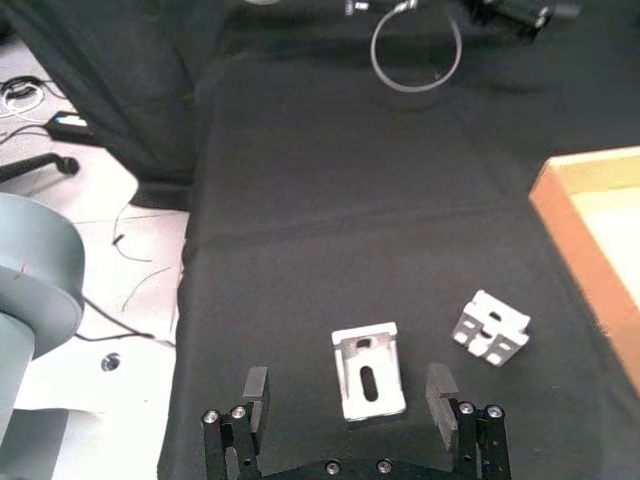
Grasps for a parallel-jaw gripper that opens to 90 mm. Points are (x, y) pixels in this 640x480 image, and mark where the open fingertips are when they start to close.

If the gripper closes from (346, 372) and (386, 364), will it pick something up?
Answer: No

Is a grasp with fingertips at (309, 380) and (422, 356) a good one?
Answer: Yes

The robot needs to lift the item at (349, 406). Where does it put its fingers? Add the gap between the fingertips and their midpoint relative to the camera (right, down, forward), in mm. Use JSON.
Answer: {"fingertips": [[320, 386], [415, 370]], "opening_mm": 57, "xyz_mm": [29, 81, 231]}

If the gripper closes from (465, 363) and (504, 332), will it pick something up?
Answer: Yes

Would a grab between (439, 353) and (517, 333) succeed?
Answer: Yes

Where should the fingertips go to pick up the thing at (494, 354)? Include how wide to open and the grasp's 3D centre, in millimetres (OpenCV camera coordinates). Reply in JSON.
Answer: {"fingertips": [[468, 383], [502, 317]], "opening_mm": 50, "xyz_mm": [102, 66, 239]}

